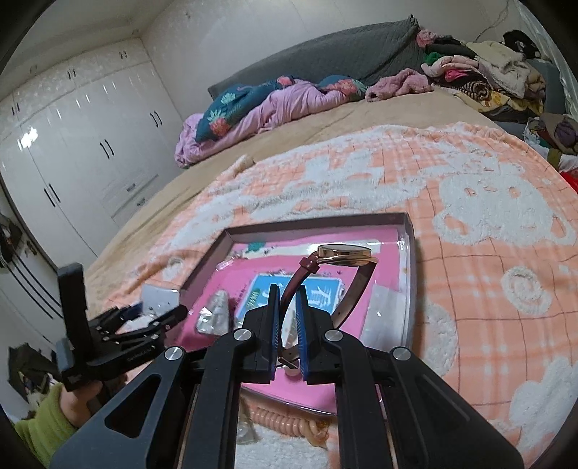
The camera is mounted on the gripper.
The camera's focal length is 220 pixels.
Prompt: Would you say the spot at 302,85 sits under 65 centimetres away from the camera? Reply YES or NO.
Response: NO

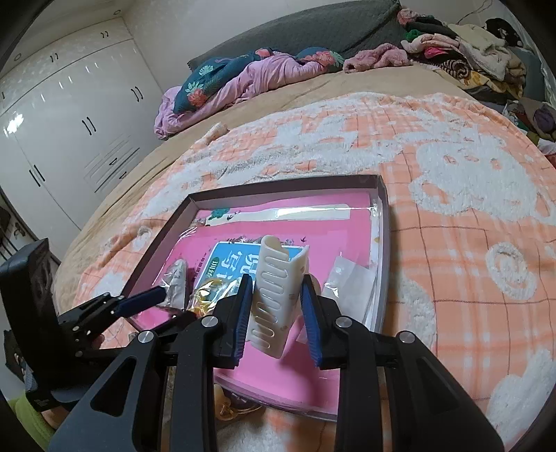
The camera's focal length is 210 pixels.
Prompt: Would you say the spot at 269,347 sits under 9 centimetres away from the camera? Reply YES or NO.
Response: NO

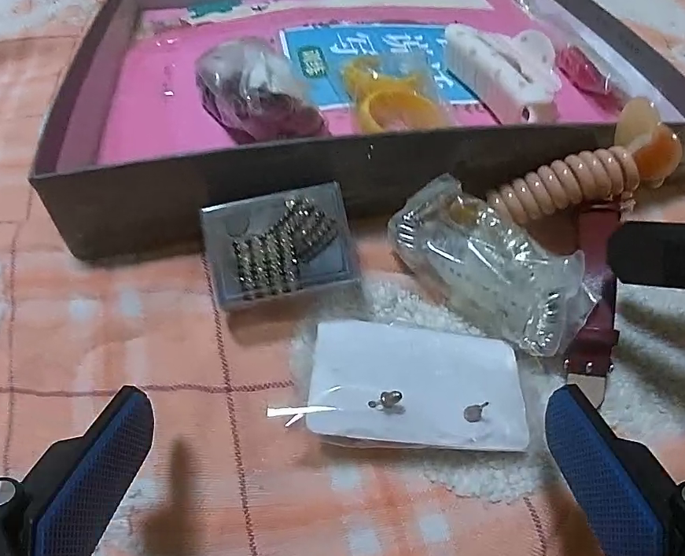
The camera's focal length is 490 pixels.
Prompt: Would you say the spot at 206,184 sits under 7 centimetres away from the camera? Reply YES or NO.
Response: NO

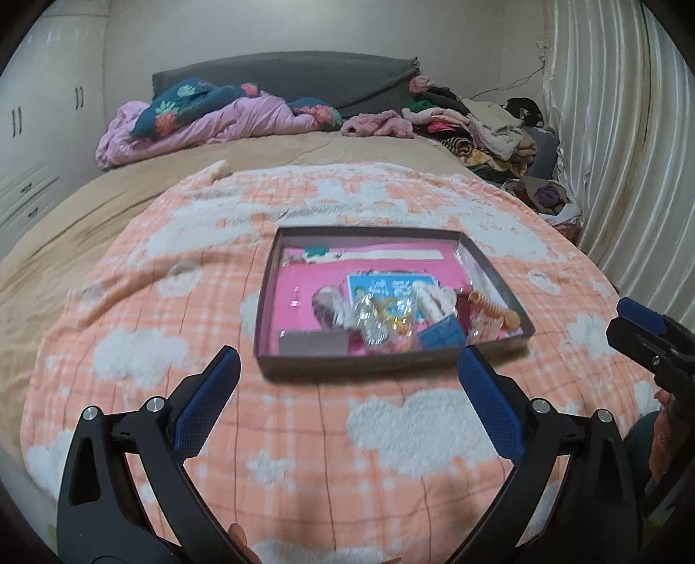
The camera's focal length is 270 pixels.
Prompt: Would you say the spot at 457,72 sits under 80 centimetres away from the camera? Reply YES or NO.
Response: NO

